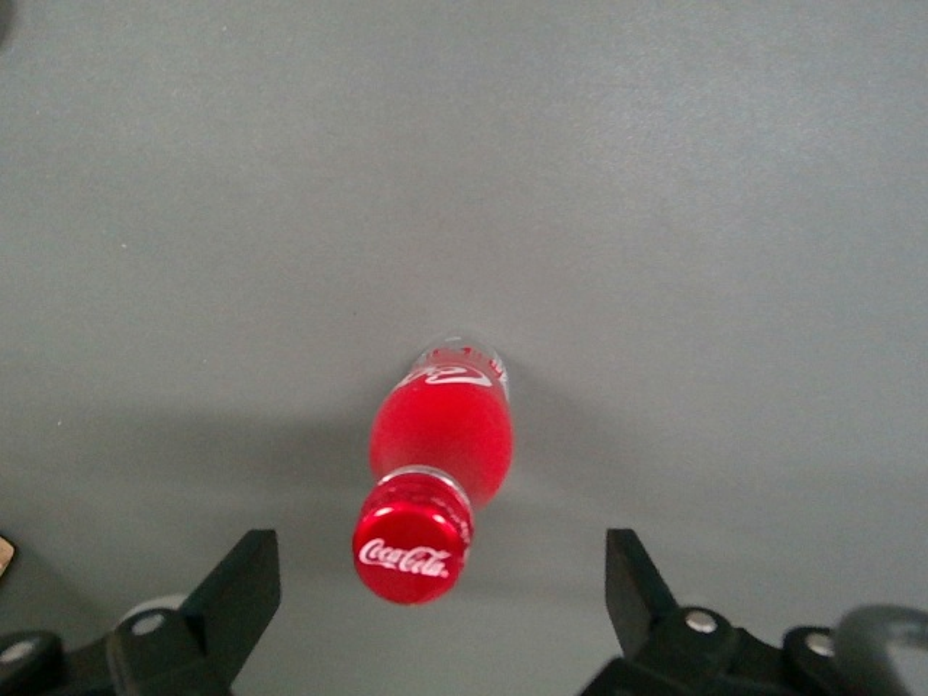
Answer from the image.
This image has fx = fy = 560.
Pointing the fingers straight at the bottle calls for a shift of 0.1 cm right and 2.8 cm up.
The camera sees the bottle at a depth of 17.1 cm.
